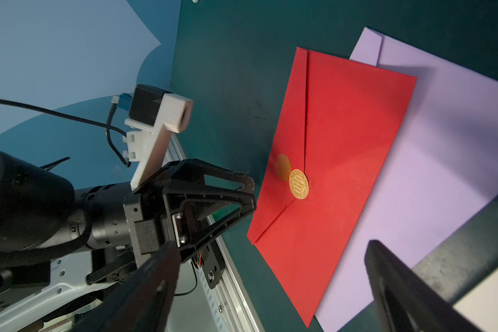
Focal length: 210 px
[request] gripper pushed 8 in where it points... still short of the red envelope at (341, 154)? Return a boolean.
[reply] False
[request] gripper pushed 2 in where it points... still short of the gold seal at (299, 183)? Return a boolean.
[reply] True
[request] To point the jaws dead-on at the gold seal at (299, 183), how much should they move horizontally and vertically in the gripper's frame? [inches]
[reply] 1.2 in right and 1.7 in down
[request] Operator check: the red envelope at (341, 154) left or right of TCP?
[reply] Right
